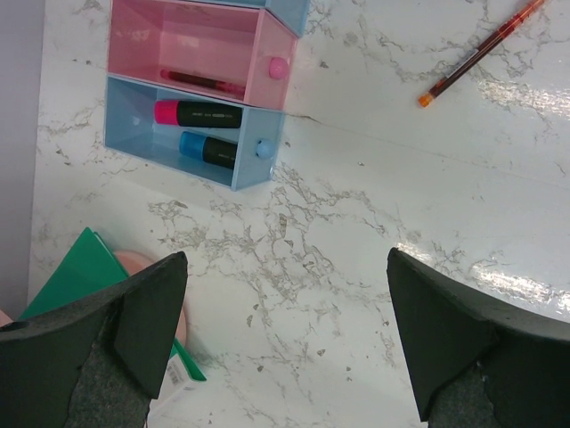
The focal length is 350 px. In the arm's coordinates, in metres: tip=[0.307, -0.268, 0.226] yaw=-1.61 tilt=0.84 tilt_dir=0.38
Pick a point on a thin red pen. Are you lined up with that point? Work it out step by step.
Thin red pen: at (521, 17)
Going straight down, the gripper lands at: (377, 207)
Gap right in the image ≈ 0.109 m
Gap up in the image ≈ 0.154 m
Image right, in the arm's axes = (cos(yaw), sin(yaw)) = (cos(-1.61), sin(-1.61)) = (-0.039, -0.999)
Image up, in the arm's axes = (-sin(yaw), cos(yaw)) = (0.999, -0.039)
Move = gap right * image right + gap up * image up = 0.109 * (-0.039, -0.999) + 0.154 * (0.999, -0.039) = (0.150, -0.115) m
New position = tip + move = (0.307, -0.268) + (0.150, -0.115) = (0.457, -0.383) m
Distance to move = sqrt(0.150^2 + (-0.115)^2) = 0.189 m
Lined up (within 0.02 m)? 0.189 >= 0.02, so no
